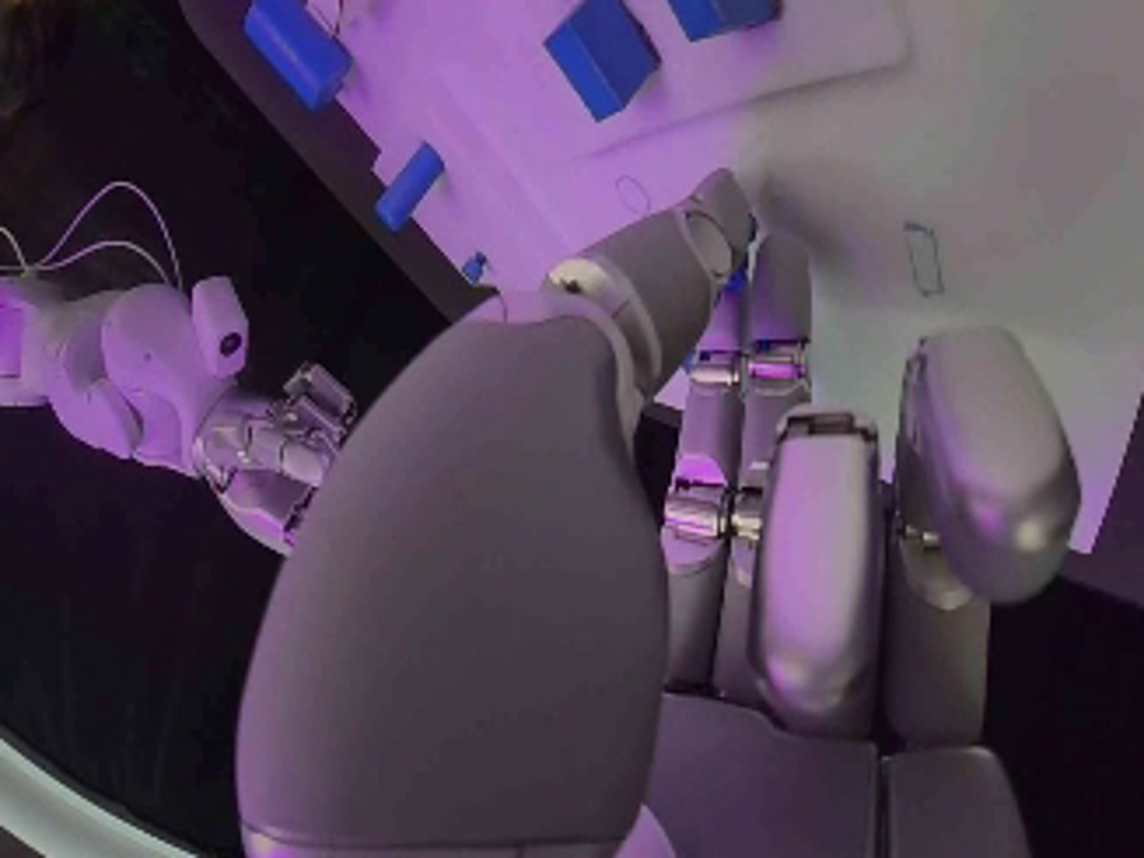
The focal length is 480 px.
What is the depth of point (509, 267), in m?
0.281
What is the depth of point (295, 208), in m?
0.620
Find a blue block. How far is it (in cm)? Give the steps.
Location: (599, 47)
Edge pixels: (576, 13), (632, 93)
Size in pixels = √((632 - 576)² + (93 - 13)²) = 98 px
True size ≈ 2.0 cm
Distance = focal length · true size / size in pixels = 480 · 2.0 / 98 = 9.8 cm
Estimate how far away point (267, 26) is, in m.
0.176
